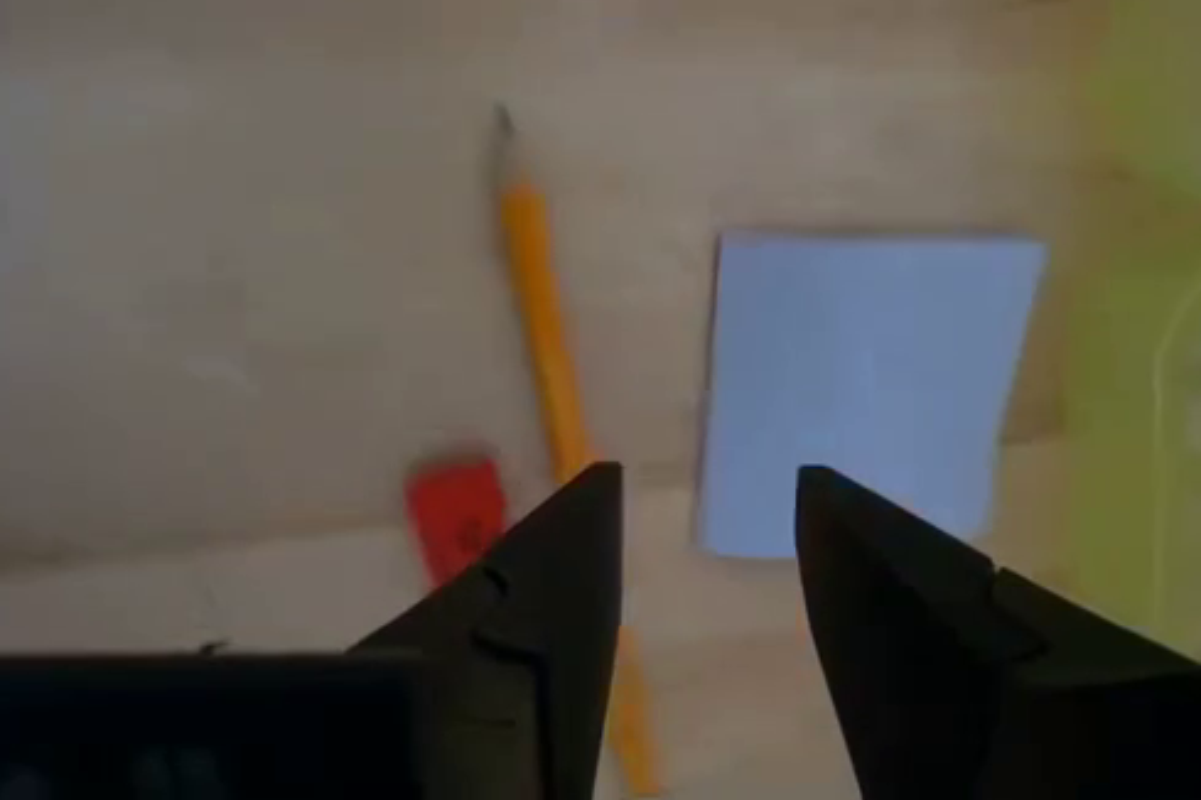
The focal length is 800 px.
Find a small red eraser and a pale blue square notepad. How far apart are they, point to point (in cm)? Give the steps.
Small red eraser: pixel (455, 521), depth ≈ 16.6 cm
Pale blue square notepad: pixel (865, 381), depth ≈ 18.6 cm
Gap across the image ≈ 9.6 cm
Depth gap = 18.6 - 16.6 = 2.0 cm
Distance = √(gap across the image² + depth gap²) = √(9.6² + 2.0²) = 9.8 cm
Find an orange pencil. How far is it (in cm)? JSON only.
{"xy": [553, 374], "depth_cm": 16.4}
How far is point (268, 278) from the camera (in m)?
0.145
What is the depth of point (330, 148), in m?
0.141
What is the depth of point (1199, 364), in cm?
22.1
